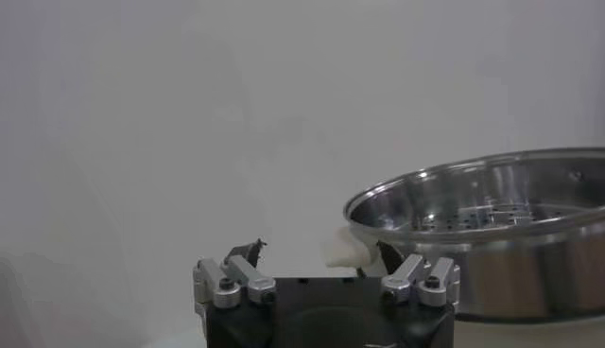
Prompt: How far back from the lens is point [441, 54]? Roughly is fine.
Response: around 67 centimetres

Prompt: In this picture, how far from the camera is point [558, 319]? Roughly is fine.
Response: around 23 centimetres

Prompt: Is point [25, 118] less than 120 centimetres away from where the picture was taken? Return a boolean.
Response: true

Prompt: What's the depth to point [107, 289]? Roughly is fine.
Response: around 60 centimetres

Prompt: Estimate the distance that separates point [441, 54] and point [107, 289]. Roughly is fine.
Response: around 84 centimetres

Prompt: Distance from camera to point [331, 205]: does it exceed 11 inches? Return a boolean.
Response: true

